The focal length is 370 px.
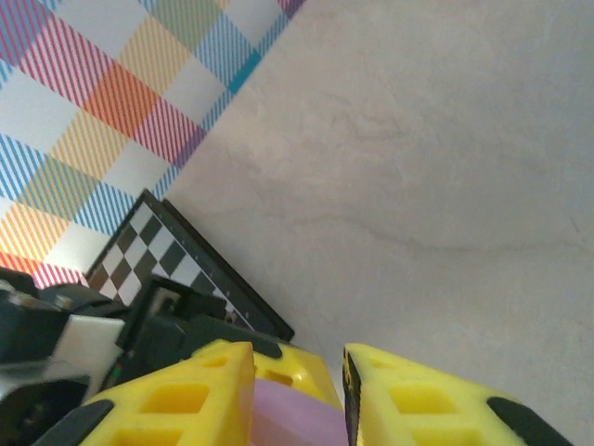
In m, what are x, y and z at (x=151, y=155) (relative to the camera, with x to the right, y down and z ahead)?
(-0.249, -0.121, 0.644)

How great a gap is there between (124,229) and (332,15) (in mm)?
467

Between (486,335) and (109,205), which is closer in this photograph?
(486,335)

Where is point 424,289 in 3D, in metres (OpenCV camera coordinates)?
(0.124, 0.061, 0.343)

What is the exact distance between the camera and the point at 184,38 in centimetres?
58.3

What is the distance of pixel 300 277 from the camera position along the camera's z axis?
422 millimetres

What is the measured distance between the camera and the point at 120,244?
22.44 inches

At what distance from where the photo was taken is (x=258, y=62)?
681 millimetres

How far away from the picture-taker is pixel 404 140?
0.413 m

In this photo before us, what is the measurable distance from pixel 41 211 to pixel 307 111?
0.448 meters

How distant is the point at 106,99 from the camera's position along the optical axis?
556mm

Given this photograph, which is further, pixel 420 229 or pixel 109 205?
pixel 109 205

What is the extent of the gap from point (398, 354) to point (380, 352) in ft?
0.914

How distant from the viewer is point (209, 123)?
0.683 meters

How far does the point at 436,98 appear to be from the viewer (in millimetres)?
410

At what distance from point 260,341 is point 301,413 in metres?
0.035

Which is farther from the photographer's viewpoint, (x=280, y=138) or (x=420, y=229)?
(x=280, y=138)
